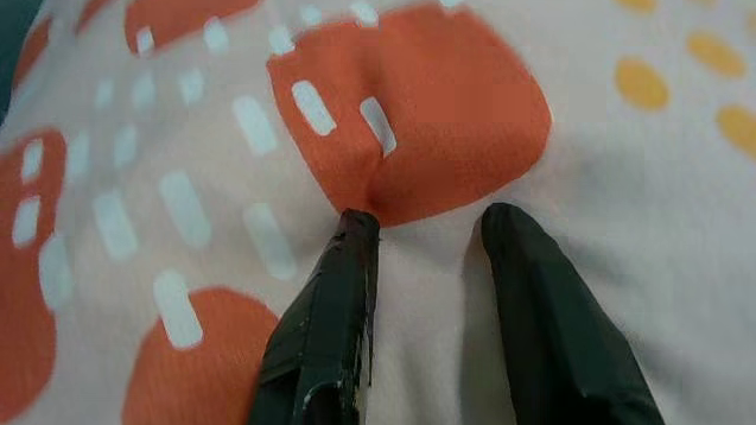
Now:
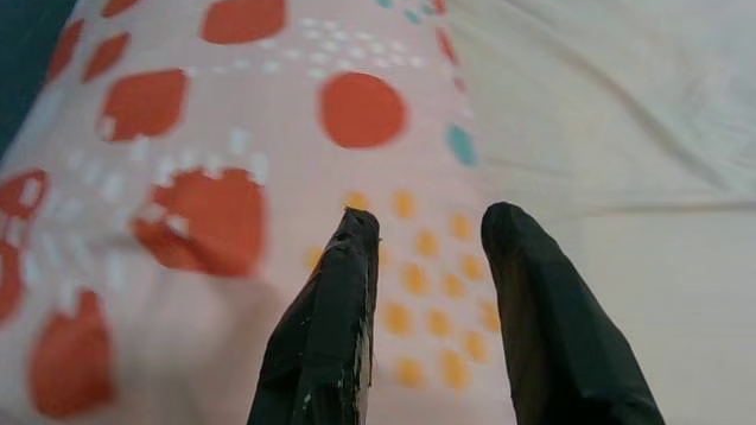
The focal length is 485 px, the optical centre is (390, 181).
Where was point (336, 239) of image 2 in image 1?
on the gripper
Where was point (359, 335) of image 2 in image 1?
on the gripper
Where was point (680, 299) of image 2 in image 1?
out of view
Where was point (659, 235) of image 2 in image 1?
out of view
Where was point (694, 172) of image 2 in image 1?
out of view
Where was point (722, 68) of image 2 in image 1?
out of view
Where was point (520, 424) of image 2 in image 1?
on the gripper
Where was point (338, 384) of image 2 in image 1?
on the gripper
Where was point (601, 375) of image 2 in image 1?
on the gripper
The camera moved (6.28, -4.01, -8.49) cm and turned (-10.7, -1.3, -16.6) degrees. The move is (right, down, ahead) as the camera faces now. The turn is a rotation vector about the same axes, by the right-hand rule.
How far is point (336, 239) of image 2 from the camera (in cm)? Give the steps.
Same point in image 1: it moves with the camera, so can't triangulate
Depth ≈ 9.4 cm
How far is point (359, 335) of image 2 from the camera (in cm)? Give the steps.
Same point in image 1: it moves with the camera, so can't triangulate
Depth ≈ 7.0 cm
